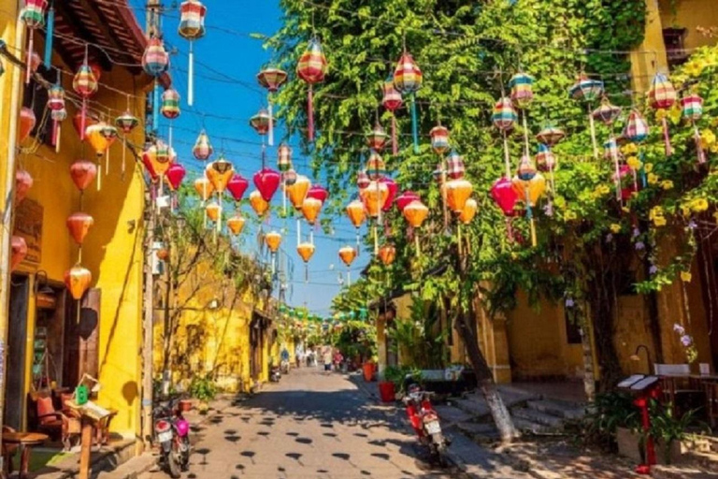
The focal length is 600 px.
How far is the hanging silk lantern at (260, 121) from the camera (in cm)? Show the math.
Opposite edges: (262, 108), (262, 135)
Real span ≈ 37.1 cm
Span in the image = 135 - 108 = 27 px
Distance from the camera = focal length * real span / span in the image = 600 * 37.1 / 27 = 824.4 cm
